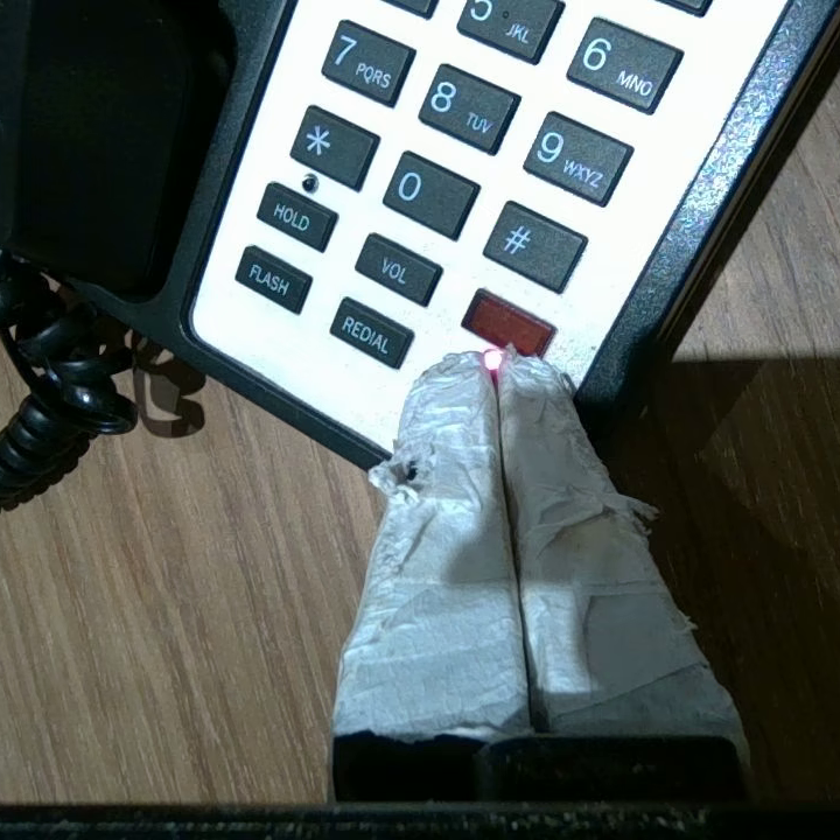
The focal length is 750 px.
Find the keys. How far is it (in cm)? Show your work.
Position in the image: (435, 176)
Endpoints: (393, 177), (467, 213)
Span in the image = sqrt((467 - 393)^2 + (213 - 177)^2) = 82 px
Physical span: about 1.5 cm
Depth = focal length * physical span / span in the image = 750 * 1.5 / 82 = 13.7 cm
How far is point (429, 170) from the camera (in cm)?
12.8
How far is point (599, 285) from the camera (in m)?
0.122
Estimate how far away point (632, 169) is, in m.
0.118
